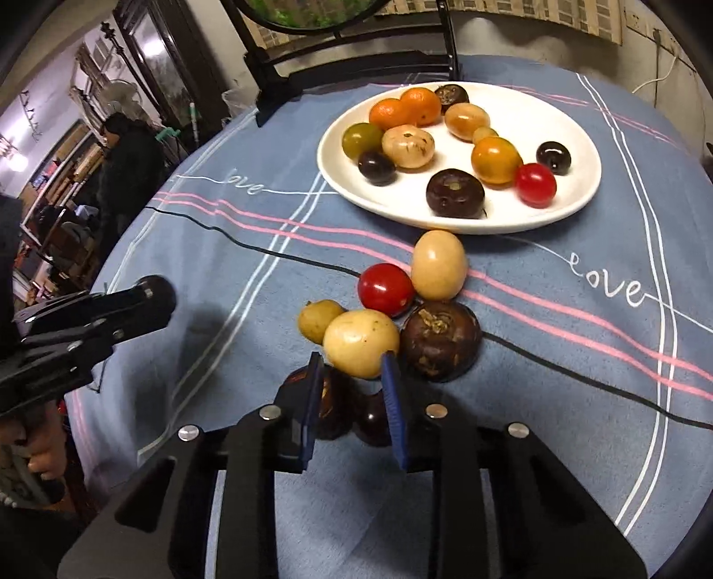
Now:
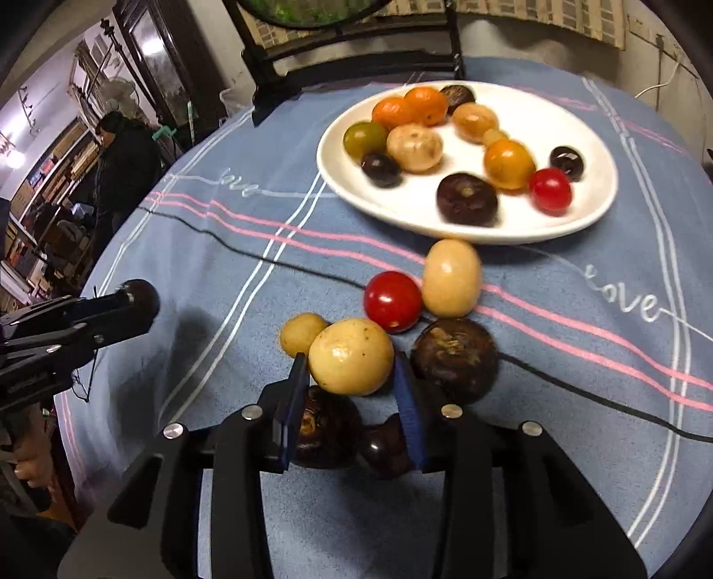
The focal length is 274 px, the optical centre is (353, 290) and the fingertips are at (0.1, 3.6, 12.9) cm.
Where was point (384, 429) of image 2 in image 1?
[377, 398]
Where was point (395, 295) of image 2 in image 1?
[387, 284]
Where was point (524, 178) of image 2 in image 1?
[510, 173]
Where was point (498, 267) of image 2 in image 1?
[484, 255]
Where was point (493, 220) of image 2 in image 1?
[479, 212]
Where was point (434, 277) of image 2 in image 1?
[421, 264]
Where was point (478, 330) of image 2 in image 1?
[461, 311]
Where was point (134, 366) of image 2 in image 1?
[147, 356]
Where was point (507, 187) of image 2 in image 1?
[494, 181]
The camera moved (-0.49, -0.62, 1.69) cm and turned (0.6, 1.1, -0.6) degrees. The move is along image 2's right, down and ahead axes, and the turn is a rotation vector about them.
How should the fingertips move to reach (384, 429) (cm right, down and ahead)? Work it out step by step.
Match in image 1: (377, 398)
Lens distortion: too large to triangulate
Estimated depth ≈ 10.5 cm
Right of the camera ≈ 1.3 cm
Down from the camera ≈ 5.9 cm
Offset = (right, down, depth) − fingertips = (1.3, 5.9, 10.5) − (0.1, 3.6, 12.9) = (1.2, 2.3, -2.4) cm
Is that point where the fingertips would close? maybe
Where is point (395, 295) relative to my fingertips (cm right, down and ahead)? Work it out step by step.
Match in image 1: (387, 284)
Lens distortion: small
Without the rotation = (387, 284) rotated by (-0.6, -1.1, 0.6) degrees = (382, 287)
Disparity in x = 382 − 395 = -13 px
Pixels from centre = 382 − 353 = 29 px
Depth = (focal length × move right − pixels from centre × move ahead) / disparity = (274 × (-0.49) − 29 × 1.69) / (-13) = (-134.26 − 49.01) / (-13) = -183.27 / (-13) = 14.1 cm
Right of the camera = (x − centre x) × depth / focal length = (395 − 353) × 14.1 / 274 = 2.2 cm
Down from the camera = (y − centre y) × depth / focal length = (295 − 290) × 14.1 / 274 = 0.3 cm
Offset = (right, down, depth) − fingertips = (2.2, 0.3, 14.1) − (0.1, 3.6, 12.9) = (2.1, -3.3, 1.2) cm
Is that point where the fingertips would close? no
